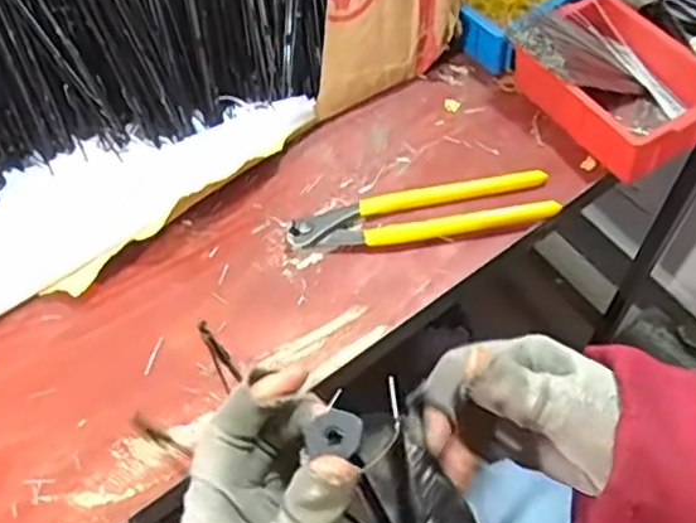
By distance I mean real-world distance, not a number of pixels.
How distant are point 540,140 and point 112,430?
0.381 metres

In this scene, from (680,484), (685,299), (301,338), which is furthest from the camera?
(685,299)

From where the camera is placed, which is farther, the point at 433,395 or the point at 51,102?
the point at 51,102

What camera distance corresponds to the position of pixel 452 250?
531mm

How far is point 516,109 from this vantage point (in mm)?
590

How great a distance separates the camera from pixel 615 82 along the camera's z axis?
1.829ft

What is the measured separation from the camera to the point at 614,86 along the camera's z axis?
0.558m

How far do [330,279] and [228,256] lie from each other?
0.263 ft

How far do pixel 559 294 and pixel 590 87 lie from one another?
0.644m

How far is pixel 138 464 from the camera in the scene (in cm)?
47.6

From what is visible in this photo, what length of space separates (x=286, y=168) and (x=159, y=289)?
13.9 cm

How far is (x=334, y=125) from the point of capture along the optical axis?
59.6 centimetres

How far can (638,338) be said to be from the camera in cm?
120.6

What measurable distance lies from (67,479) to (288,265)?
0.200 m

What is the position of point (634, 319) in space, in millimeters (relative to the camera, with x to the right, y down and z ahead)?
(482, 98, 1205)

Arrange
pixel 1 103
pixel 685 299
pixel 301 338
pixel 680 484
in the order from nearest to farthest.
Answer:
pixel 680 484 → pixel 301 338 → pixel 1 103 → pixel 685 299

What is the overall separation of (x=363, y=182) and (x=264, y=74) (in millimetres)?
118

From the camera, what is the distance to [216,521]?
28.8cm

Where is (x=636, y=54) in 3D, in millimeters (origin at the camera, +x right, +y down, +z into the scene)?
(230, -165, 567)

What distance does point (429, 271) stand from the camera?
527mm

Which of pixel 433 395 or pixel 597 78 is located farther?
pixel 597 78

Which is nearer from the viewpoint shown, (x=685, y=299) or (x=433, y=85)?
(x=433, y=85)

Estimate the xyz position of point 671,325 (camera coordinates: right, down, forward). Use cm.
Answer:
(52.2, 10.4, 115.5)
